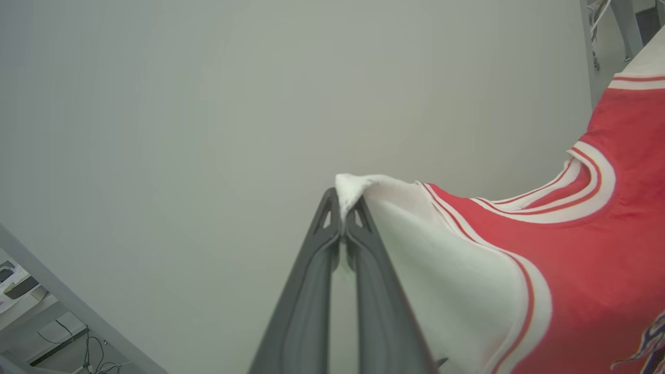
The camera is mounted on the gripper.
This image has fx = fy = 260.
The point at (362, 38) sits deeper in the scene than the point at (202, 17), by 58 mm.
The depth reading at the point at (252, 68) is 396 mm.
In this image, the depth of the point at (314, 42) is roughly 411 mm.
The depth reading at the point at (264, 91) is 407 mm.
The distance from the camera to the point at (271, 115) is 419 mm.
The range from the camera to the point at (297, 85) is 416 mm.
